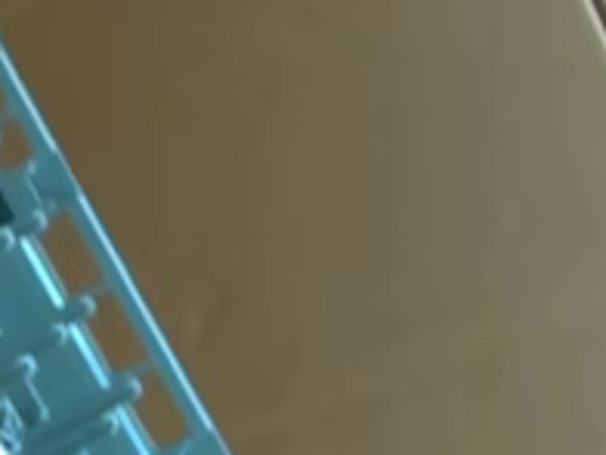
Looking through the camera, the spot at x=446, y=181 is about 74 centimeters away.
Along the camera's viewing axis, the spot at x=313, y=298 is 76 centimeters out.
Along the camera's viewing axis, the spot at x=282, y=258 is 76 centimeters out.
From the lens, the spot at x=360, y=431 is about 78 centimeters away.
